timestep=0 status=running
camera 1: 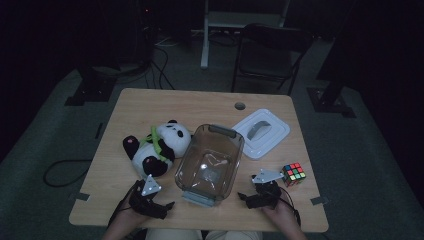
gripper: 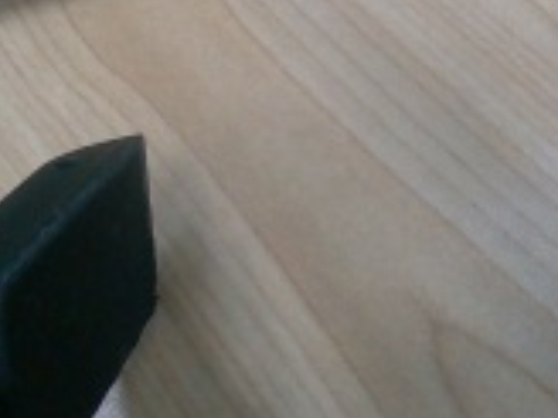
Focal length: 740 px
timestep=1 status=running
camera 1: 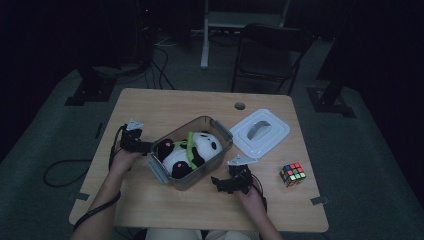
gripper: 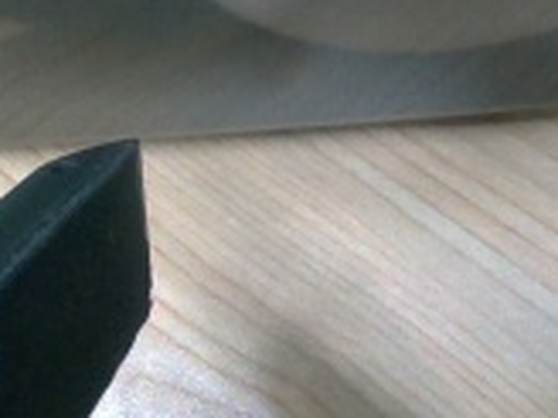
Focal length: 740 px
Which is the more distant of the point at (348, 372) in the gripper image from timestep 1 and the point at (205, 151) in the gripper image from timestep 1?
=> The point at (205, 151) in the gripper image from timestep 1
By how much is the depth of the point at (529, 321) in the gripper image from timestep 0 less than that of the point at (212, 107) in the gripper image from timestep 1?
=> 2.9 centimetres
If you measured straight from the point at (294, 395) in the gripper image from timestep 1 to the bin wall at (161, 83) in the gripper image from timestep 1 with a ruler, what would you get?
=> 5.3 centimetres
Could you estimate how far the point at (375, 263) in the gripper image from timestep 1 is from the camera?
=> 12.5 centimetres
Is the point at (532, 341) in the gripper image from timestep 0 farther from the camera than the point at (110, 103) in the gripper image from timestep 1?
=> Nope
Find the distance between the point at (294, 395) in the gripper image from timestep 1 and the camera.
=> 11.9 centimetres
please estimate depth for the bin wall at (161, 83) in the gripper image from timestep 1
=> 11.3 centimetres
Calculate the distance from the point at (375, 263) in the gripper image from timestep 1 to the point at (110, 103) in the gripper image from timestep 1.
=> 5.0 centimetres
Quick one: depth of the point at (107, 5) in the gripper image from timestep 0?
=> 12.6 centimetres
